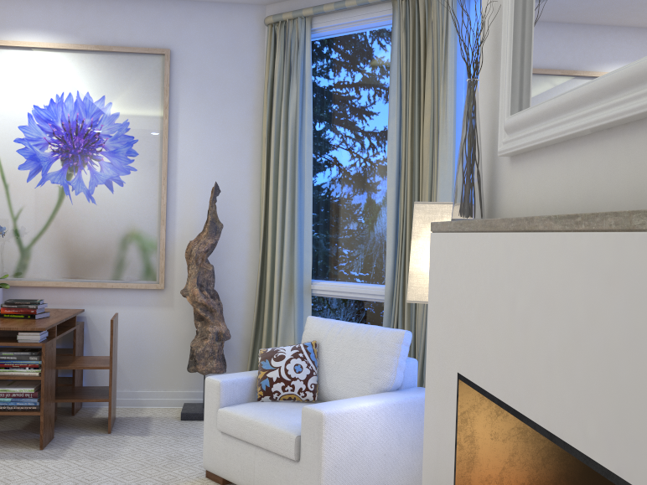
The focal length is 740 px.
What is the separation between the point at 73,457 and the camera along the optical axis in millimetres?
3493

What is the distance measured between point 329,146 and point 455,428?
285cm

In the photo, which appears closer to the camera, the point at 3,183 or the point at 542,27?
the point at 542,27

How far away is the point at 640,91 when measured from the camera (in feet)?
3.61

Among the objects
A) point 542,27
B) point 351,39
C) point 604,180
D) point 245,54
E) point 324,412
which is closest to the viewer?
point 604,180

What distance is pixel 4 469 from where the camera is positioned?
3.29 meters

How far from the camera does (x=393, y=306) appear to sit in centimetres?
395

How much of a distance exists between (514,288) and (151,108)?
355 centimetres

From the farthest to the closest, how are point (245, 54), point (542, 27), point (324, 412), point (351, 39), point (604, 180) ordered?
point (245, 54)
point (351, 39)
point (324, 412)
point (542, 27)
point (604, 180)

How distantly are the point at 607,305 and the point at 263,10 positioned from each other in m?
3.95

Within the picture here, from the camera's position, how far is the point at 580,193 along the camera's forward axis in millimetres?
1349

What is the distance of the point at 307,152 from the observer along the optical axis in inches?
171

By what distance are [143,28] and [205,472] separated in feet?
8.78

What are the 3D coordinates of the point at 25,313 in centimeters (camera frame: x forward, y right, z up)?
(392, -158, -38)

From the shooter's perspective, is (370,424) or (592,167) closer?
(592,167)

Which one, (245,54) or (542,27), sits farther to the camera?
(245,54)

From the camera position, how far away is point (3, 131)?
4425 mm

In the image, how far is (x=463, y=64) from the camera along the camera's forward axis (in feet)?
12.1

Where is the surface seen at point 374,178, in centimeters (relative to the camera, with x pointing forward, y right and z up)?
(419, 29, 36)

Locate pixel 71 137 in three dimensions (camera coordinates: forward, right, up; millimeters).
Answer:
(4468, -1520, 632)

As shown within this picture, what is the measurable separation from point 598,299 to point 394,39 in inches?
124

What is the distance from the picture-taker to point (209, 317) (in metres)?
4.31

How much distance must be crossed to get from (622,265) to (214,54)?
3.91 meters
